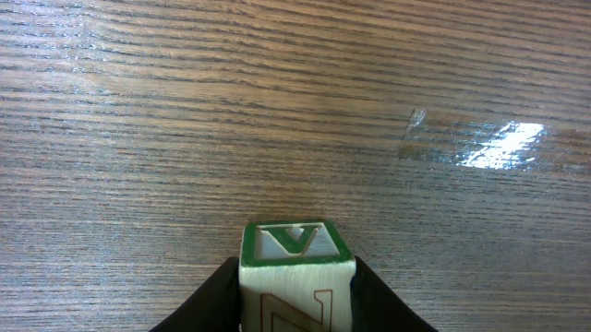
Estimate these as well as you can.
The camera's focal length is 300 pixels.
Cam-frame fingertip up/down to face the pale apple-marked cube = up
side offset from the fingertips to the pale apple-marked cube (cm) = 0.1 to the right
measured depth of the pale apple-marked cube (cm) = 7.5
